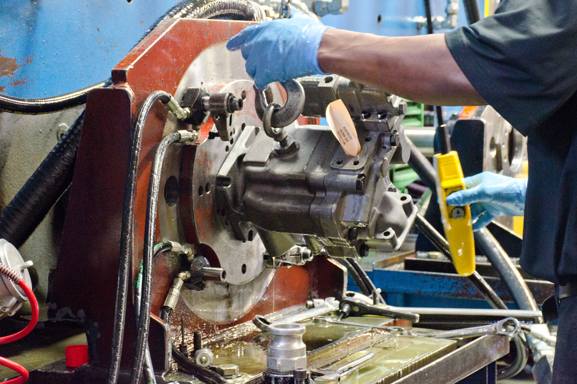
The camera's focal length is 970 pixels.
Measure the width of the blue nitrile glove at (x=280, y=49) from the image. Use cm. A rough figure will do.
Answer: 12 cm.
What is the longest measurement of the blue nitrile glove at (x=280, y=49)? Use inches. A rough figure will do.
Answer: 8 in.
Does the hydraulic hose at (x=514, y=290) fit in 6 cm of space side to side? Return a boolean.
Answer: True
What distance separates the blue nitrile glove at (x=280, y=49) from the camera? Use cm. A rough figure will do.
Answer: 185 cm.
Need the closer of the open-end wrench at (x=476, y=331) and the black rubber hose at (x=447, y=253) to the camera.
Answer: The open-end wrench.
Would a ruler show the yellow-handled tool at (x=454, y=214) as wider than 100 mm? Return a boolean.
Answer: False
